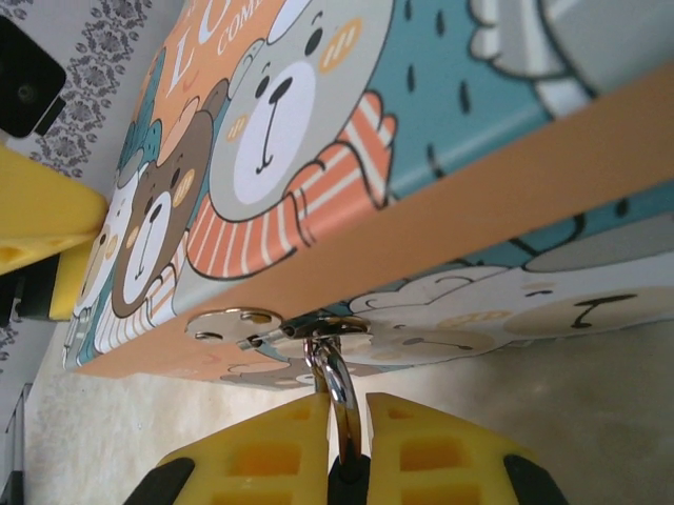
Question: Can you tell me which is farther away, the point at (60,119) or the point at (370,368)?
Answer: point at (60,119)

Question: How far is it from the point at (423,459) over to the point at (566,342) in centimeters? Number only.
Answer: 4.3

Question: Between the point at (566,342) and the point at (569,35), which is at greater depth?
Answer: point at (566,342)

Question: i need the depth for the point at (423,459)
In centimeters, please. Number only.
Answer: 7.1

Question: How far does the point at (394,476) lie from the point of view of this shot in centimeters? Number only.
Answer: 6.0

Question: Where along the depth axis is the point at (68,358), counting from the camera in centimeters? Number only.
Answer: 11.7

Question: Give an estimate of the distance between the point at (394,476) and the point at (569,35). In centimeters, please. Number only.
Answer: 5.7

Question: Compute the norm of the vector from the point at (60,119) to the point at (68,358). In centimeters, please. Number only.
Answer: 65.4

